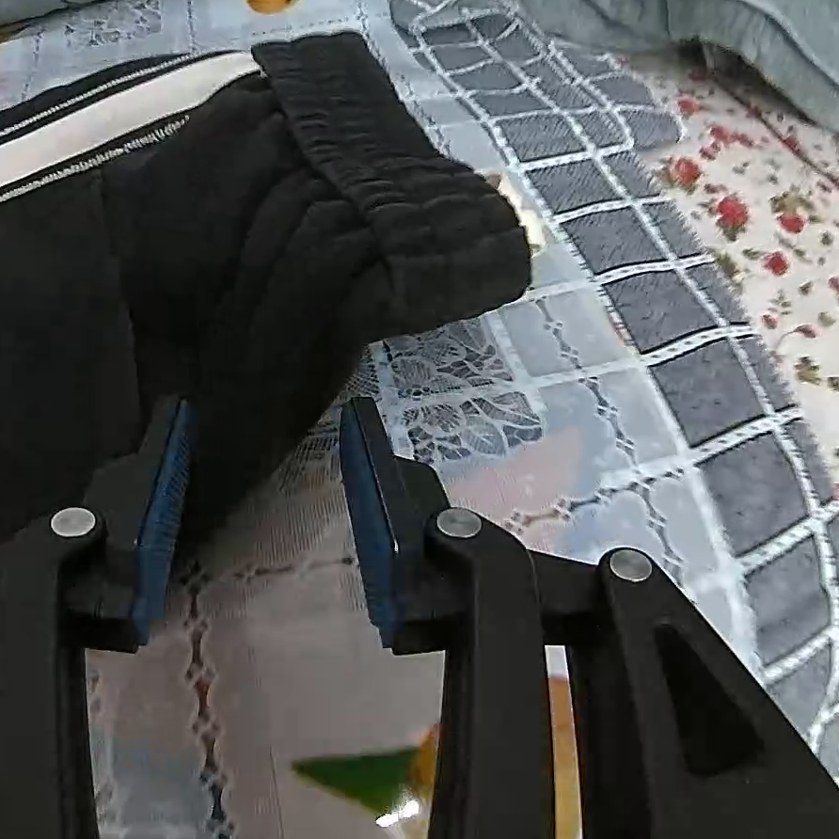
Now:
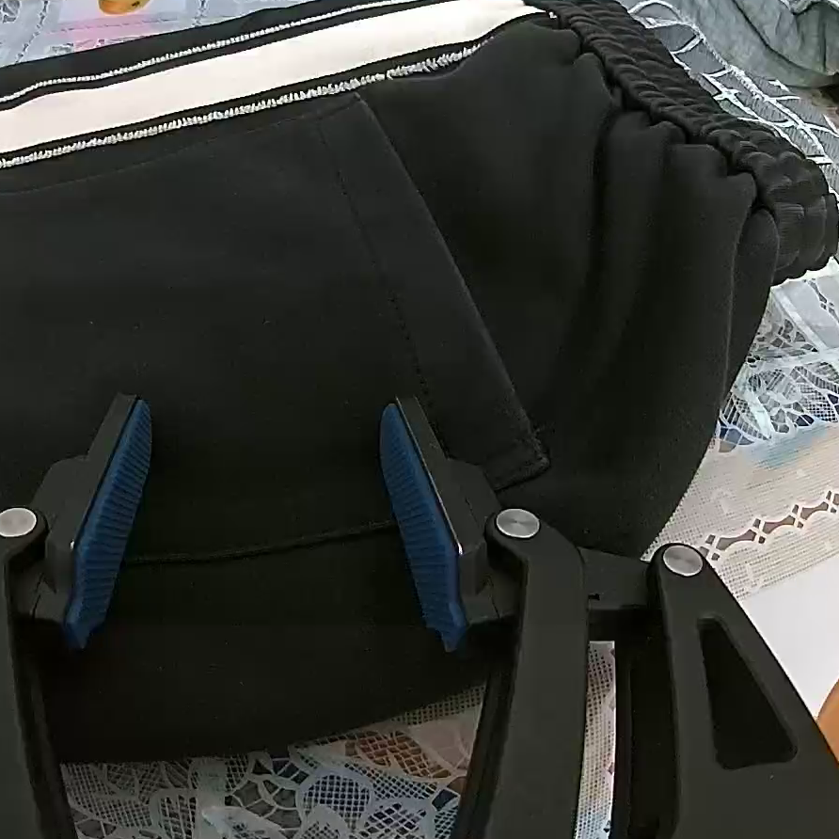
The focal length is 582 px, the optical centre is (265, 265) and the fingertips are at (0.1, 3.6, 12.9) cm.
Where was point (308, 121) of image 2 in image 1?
[62, 200]
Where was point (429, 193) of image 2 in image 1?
[138, 258]
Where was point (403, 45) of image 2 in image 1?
[140, 118]
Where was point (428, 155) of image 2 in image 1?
[141, 224]
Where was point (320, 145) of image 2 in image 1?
[68, 221]
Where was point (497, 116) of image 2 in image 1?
[194, 182]
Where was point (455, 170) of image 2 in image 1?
[158, 236]
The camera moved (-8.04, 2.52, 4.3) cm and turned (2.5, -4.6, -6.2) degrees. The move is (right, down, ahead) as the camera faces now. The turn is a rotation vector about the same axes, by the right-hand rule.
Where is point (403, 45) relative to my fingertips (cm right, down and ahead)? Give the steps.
Same point in image 1: (140, 118)
Lens distortion: too large to triangulate
Estimated depth ≈ 19.4 cm
Right of the camera ≈ 4.9 cm
Down from the camera ≈ -7.9 cm
Offset = (right, down, depth) - fingertips = (4.9, -7.9, 19.4) - (0.1, 3.6, 12.9) = (4.8, -11.5, 6.5) cm
Would closing now pinch that exact spot? no
